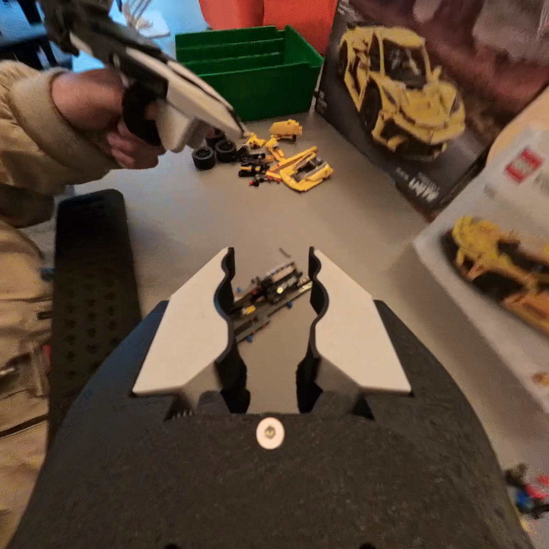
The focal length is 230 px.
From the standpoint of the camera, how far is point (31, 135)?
23.3 centimetres

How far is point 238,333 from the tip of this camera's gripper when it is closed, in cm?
19.2

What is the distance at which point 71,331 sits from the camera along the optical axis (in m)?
0.282

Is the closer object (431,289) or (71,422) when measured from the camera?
(71,422)

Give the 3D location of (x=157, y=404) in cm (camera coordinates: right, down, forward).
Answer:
(-3.0, 3.3, 5.9)

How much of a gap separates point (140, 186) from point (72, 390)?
13.56 inches

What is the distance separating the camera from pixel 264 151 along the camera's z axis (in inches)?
19.70

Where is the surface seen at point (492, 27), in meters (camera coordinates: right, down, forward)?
(0.261, -0.296, 0.276)

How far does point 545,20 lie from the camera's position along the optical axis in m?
0.243

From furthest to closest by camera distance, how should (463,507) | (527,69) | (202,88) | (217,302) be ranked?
1. (527,69)
2. (202,88)
3. (217,302)
4. (463,507)

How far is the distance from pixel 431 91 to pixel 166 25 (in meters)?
0.938

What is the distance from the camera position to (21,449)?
0.252 m

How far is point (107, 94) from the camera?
0.200 metres

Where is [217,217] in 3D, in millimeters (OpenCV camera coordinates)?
(-100, -101, 407)

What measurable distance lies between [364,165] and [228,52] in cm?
45.5

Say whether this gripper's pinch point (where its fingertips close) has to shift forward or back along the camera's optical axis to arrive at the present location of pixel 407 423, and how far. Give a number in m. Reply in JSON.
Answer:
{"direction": "back", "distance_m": 0.098}

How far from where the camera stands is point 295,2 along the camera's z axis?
56.7 cm

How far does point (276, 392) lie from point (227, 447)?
257 millimetres

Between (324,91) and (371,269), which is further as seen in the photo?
(324,91)

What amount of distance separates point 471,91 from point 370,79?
18.3 centimetres

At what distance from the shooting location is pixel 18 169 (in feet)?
0.839

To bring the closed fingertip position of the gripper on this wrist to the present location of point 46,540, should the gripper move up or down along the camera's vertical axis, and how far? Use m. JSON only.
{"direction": "down", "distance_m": 0.059}

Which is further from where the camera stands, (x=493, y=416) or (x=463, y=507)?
(x=493, y=416)

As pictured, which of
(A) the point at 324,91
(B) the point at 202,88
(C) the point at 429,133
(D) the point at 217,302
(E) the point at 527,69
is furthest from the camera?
(A) the point at 324,91

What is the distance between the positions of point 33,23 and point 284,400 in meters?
1.593

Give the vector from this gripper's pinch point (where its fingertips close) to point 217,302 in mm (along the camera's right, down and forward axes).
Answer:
(-22, 26, -60)

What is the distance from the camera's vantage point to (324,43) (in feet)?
2.183
